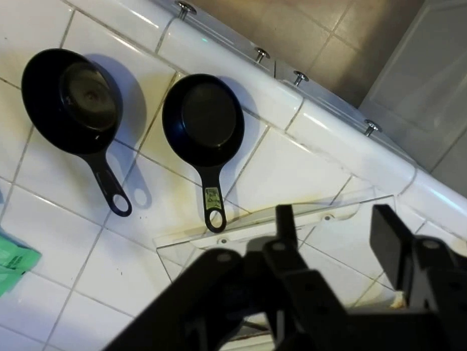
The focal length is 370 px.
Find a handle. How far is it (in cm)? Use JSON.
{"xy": [96, 159], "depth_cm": 37.6}
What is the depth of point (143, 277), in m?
0.483
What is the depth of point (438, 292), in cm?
9.5
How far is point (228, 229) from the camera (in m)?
0.451
